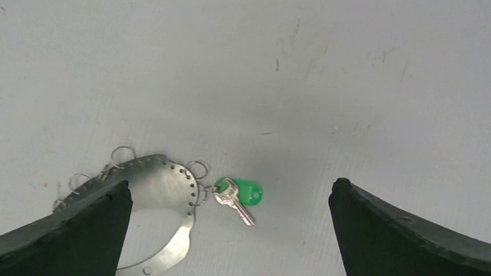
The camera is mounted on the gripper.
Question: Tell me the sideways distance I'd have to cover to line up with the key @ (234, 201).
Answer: Right: 0.2 centimeters.

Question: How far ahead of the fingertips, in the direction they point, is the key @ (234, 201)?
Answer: 9.3 centimeters.

